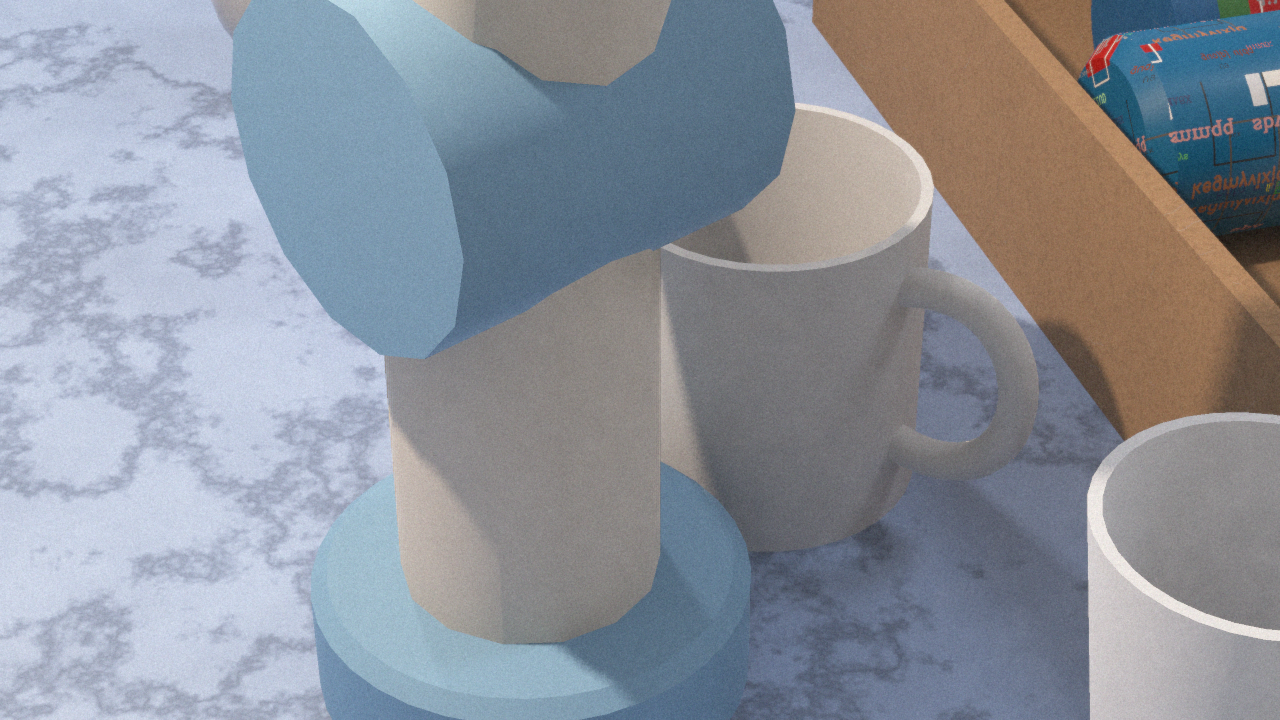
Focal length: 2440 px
The mug at <823, 343> is how far from the spot at <1044, 369> (centimeters)? Just the number.
=> 12.3
What is the true 3D distance from the spot at <108, 442> to the spot at <1246, 322> (centimeters)? Just the number.
=> 30.3
What's the range from the camera to the mug at <823, 343> (centimeters)? Just the number.
=> 59.1
Taking depth into account, what's the distance between the spot at <553, 415> and the spot at <189, 81> (centimeters)? Just the number.
=> 36.3
Would you say the spot at <1044, 369> or the spot at <1246, 322> is farther from the camera?
=> spot at <1044, 369>
Say how far the spot at <347, 611> is from the spot at <327, 506>. Report lengths in centimeters. Just the number.
=> 9.0
